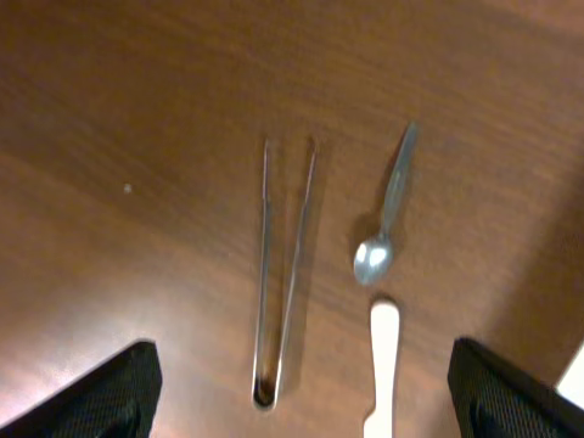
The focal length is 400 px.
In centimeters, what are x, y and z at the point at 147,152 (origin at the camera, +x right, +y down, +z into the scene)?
(-13.0, -6.0, 36.3)

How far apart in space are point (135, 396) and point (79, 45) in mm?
388

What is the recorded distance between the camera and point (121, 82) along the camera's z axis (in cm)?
36.5

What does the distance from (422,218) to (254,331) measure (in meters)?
0.173

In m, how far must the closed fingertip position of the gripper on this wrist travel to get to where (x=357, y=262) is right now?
0.225

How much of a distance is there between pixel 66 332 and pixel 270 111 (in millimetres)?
296

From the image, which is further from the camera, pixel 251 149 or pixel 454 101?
pixel 251 149

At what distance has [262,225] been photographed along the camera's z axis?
13.45 inches

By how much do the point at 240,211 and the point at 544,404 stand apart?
30.0 cm

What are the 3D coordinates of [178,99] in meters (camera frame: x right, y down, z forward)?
(-0.100, -0.106, 0.353)

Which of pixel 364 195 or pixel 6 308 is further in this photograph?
pixel 6 308

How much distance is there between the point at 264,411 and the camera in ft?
1.153

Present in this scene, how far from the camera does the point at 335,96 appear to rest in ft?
1.049

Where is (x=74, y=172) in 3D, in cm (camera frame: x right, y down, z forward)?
(-20.7, -4.5, 38.3)

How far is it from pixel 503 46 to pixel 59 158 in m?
0.401

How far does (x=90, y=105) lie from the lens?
375 millimetres

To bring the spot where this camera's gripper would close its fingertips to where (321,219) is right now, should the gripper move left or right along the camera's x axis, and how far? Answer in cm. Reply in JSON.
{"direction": "right", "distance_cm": 2.2}

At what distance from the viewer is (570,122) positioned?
0.919 feet

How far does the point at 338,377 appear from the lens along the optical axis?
333 millimetres

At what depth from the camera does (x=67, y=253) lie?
0.391 meters

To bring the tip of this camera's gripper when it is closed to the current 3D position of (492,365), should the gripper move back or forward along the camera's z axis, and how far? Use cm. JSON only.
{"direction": "back", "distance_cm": 2.1}

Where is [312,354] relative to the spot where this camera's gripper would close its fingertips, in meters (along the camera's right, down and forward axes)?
(0.014, 0.082, 0.243)

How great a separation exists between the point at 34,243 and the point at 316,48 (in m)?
0.330

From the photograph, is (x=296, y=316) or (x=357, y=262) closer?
(x=357, y=262)

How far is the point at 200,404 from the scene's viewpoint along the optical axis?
1.203 ft
